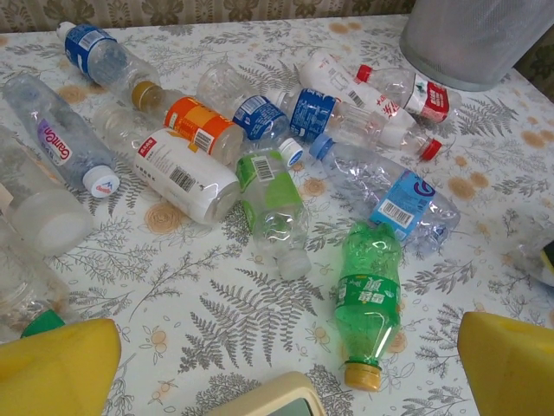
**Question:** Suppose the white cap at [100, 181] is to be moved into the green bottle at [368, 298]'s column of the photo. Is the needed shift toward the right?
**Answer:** yes

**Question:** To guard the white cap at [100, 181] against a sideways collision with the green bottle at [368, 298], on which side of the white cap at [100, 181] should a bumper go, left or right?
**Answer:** right

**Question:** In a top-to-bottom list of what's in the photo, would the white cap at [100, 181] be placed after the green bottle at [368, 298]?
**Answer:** no

